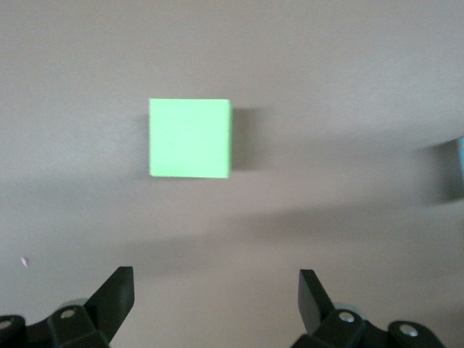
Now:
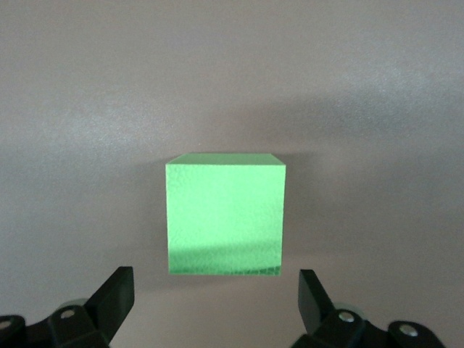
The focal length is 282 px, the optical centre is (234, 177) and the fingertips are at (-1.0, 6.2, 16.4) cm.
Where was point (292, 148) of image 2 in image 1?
[245, 105]
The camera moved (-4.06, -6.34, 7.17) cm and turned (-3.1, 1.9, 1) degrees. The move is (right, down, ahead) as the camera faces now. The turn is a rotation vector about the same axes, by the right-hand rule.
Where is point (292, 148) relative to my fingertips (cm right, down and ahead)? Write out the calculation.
Match in image 1: (245, 105)
Lens distortion: small
Without the rotation = (245, 105) rotated by (3.1, -1.9, -1) degrees = (234, 88)
Parallax in y = 88 − 148 = -60 px
Pixels from centre = 88 − 177 = -89 px
Depth = (focal length × move down − pixels from centre × move ahead) ÷ parallax = (282 × (-6.34) − (-89) × 7.17) ÷ (-60) = (-1787.88 − (-638.13)) ÷ (-60) = -1149.75 ÷ (-60) = 19.2 cm
Right of the camera = (x − centre x) × depth ÷ focal length = (292 − 234) × 19.2 ÷ 282 = 3.9 cm
Down from the camera = (y − centre y) × depth ÷ focal length = (148 − 177) × 19.2 ÷ 282 = -2.0 cm
From the fingertips = (right, down, depth) − fingertips = (3.9, -2.0, 19.2) − (-1.0, 6.2, 16.4) = (4.9, -8.2, 2.8) cm
Between the fingers? no
